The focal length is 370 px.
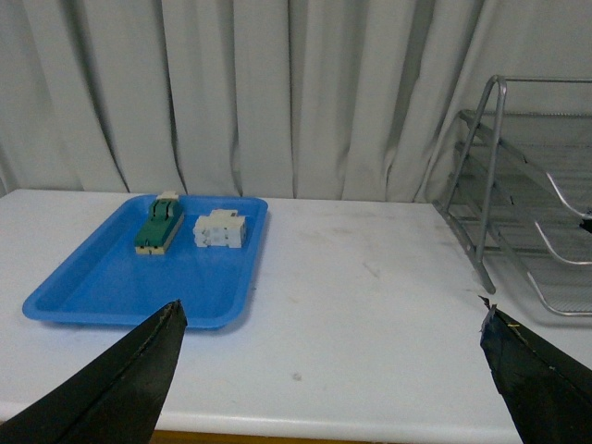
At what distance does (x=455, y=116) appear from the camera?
625mm

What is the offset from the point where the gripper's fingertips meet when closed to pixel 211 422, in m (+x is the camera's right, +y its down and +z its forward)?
(-0.088, 0.162, 0.244)

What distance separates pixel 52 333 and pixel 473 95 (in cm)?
69.9

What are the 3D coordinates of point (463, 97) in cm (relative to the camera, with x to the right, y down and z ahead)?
(28.0, -21.6, 60.9)

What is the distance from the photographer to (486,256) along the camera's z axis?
58.1 centimetres

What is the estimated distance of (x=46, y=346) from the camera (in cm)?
41.7

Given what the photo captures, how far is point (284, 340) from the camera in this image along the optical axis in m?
0.429

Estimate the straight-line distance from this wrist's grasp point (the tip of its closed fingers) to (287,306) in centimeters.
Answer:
38.8

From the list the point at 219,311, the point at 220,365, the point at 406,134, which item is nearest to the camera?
the point at 220,365

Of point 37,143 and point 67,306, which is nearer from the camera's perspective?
point 67,306

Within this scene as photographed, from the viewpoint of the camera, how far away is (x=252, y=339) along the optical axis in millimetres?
431

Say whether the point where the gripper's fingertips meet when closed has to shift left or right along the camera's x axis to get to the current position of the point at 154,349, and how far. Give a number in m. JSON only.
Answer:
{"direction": "left", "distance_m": 0.040}

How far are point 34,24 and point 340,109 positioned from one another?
0.504 meters

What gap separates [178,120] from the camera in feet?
2.161

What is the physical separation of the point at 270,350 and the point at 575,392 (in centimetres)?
37.3

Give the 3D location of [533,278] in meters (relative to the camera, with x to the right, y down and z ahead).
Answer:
(0.282, 0.061, 0.434)

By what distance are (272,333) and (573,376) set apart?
388 mm

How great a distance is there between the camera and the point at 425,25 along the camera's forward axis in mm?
566

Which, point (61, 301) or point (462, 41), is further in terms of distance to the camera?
point (462, 41)

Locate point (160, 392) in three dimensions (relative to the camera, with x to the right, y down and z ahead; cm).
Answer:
(-3.2, 3.9, 8.7)

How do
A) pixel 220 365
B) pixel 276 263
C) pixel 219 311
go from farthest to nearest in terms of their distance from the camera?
1. pixel 276 263
2. pixel 219 311
3. pixel 220 365

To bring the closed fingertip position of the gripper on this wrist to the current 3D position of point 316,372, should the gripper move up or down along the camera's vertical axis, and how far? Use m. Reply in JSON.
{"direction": "down", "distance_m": 0.133}

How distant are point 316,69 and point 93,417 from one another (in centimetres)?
60.6

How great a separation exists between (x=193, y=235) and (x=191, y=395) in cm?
30.6

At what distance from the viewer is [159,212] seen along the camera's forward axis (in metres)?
0.613

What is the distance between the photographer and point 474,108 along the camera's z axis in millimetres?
620

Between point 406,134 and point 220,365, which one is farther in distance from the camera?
point 406,134
